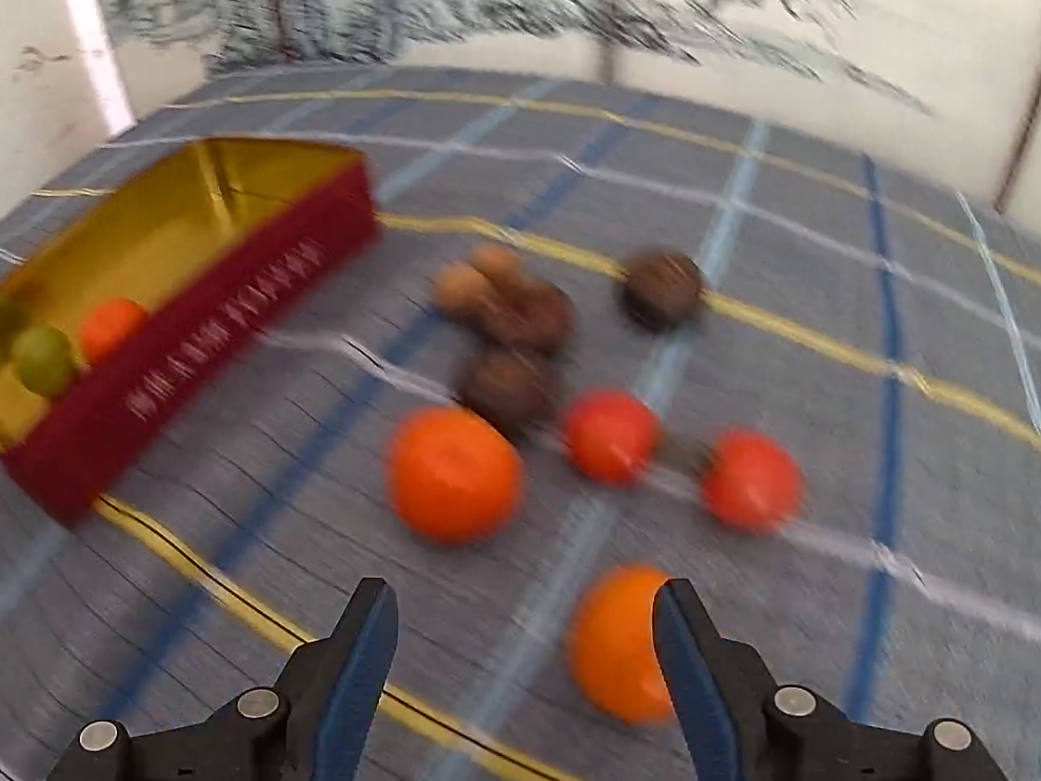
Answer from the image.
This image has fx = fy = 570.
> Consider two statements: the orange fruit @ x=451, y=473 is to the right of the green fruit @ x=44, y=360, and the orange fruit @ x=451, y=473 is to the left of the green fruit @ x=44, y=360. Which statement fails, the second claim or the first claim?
the second claim
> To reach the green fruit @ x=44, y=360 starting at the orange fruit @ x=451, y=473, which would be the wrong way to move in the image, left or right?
right
